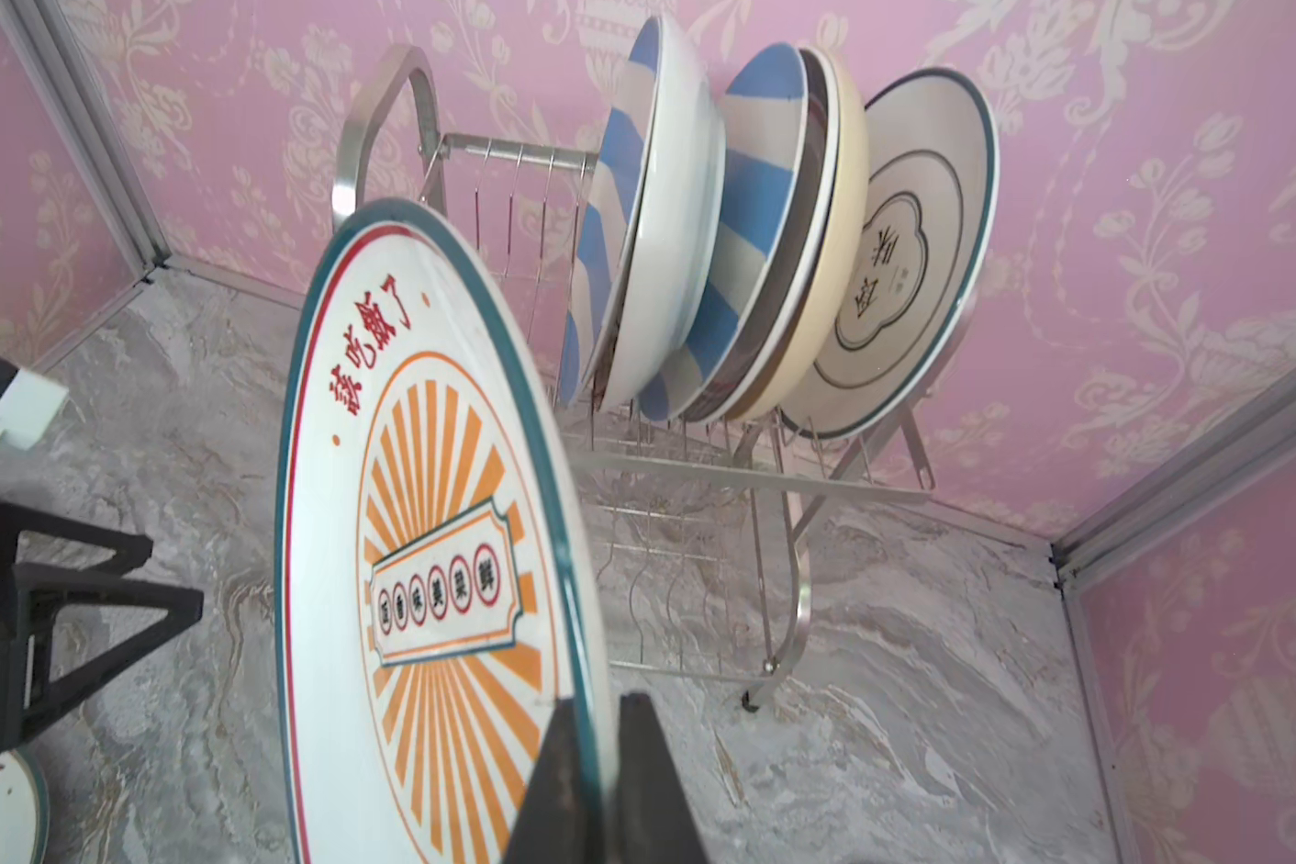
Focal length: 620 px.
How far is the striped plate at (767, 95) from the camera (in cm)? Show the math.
Real size ≈ 17.9 cm
Edge pixels: (683, 411), (786, 43)
Size in pixels = √((786 − 683)² + (411 − 43)²) = 382 px
Depth = focal length × real size ÷ size in pixels = 620 × 17.9 ÷ 382 = 29.1 cm
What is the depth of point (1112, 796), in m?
0.542
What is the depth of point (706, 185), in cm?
28.5
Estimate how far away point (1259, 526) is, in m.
0.531
